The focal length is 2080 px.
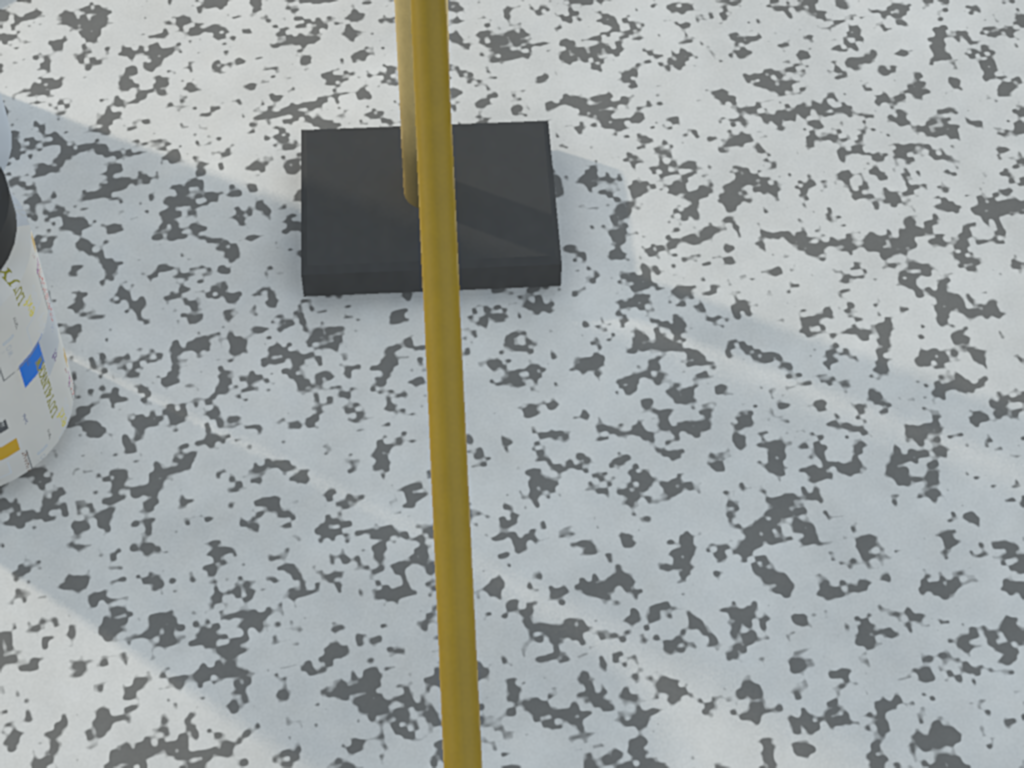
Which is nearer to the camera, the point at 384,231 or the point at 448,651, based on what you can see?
the point at 448,651

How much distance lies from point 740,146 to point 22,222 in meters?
0.249

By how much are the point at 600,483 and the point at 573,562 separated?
0.029 m

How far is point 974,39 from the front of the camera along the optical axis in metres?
0.730

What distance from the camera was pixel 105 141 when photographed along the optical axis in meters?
0.698

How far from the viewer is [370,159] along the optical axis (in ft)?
2.213

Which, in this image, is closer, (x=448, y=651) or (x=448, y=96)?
(x=448, y=651)

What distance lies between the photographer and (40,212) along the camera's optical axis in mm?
680

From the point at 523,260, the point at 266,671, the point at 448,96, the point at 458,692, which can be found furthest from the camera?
the point at 523,260

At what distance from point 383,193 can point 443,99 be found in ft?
1.003

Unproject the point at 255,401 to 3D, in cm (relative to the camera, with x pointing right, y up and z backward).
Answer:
(-7.9, -0.5, -63.6)

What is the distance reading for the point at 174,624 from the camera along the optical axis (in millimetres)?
590

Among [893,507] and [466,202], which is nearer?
[893,507]

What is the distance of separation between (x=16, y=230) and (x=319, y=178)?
0.130 m

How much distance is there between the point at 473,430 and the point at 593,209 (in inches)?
3.80

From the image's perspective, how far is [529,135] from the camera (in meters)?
0.681

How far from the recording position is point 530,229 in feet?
2.158

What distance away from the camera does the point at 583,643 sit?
1.927ft

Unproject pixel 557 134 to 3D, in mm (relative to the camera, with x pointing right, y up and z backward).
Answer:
(15, 84, -702)

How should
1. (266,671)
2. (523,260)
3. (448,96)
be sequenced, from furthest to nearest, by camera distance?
(523,260) → (266,671) → (448,96)

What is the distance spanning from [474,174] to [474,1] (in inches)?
3.81

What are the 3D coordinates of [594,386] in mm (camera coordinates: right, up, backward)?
(25, -1, -640)

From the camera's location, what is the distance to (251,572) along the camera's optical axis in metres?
0.600
